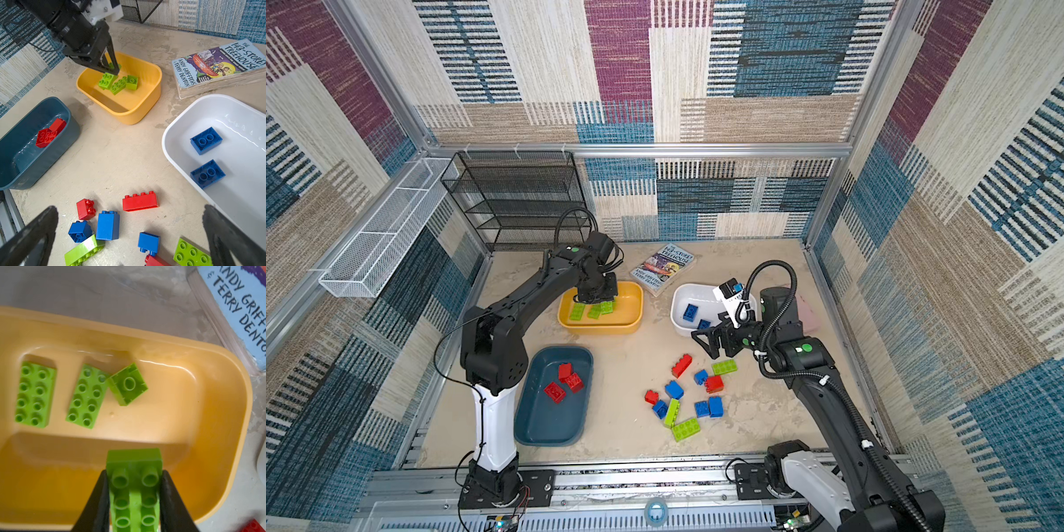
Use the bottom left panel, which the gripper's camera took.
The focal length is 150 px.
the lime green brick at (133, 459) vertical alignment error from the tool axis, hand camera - 24 millimetres up
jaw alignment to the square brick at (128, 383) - 12 millimetres to the left; 28 millimetres up
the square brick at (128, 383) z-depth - 157 millimetres
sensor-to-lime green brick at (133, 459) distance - 79 millimetres
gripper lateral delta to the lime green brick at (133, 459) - 4 millimetres to the left
